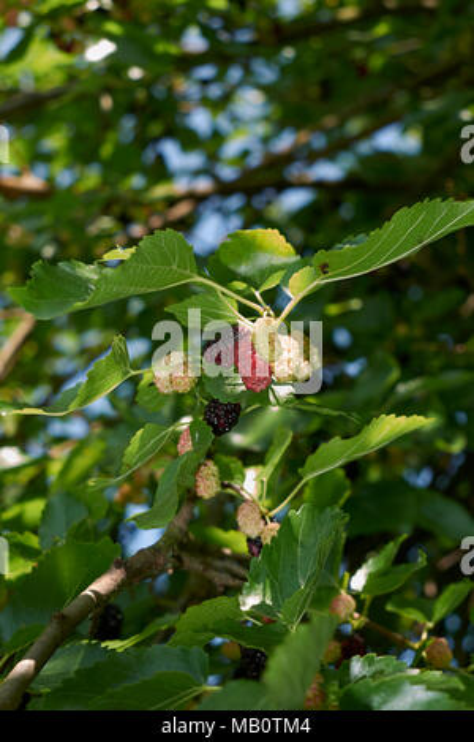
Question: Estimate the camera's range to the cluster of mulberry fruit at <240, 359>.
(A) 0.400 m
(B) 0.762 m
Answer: (A) 0.400 m

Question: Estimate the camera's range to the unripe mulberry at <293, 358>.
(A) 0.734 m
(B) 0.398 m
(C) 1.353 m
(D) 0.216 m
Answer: (B) 0.398 m

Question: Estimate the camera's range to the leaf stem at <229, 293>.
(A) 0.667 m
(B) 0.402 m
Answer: (B) 0.402 m

